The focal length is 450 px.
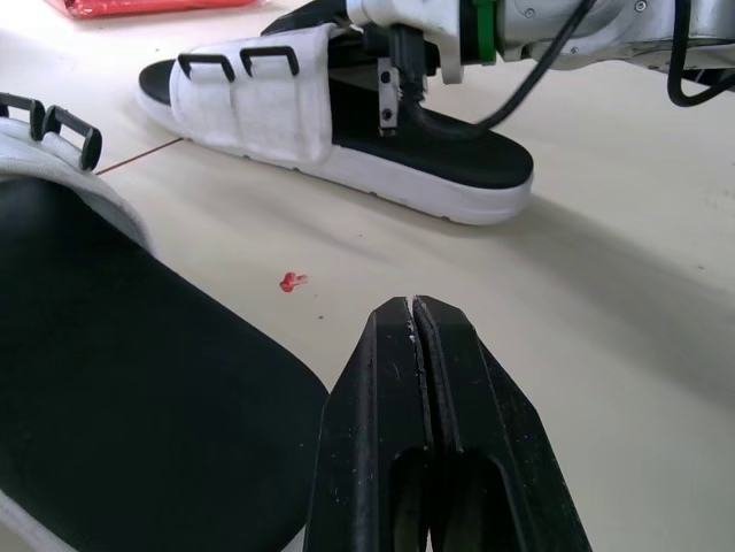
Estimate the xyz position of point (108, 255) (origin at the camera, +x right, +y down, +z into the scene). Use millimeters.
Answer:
(-94, -8, 164)

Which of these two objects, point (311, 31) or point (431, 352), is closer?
point (431, 352)

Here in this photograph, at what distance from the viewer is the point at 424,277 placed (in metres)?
0.222

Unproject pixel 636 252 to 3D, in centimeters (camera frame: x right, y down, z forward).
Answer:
(15.8, -1.5, 26.4)

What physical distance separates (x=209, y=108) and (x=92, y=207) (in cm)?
11.1

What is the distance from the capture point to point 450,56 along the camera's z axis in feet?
0.723

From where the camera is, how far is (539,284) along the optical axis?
0.231 metres

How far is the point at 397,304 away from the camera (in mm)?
87

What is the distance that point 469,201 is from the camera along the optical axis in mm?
243

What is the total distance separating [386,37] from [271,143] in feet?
0.273

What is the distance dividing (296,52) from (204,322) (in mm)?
143

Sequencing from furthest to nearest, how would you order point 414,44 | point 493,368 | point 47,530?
point 414,44 > point 47,530 > point 493,368

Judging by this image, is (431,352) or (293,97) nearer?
(431,352)

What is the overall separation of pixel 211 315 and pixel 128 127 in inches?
7.29

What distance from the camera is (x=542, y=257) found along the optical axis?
0.812 feet

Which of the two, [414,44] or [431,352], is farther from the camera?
[414,44]

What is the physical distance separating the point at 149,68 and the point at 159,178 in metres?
0.096

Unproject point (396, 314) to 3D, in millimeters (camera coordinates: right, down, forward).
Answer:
(5, 7, 83)

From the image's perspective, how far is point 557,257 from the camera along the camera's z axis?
25.0 cm

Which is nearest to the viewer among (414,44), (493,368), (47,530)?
(493,368)

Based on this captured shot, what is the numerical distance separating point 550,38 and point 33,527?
25.8 centimetres

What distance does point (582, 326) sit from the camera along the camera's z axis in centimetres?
21.5

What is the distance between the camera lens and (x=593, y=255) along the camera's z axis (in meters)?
0.255
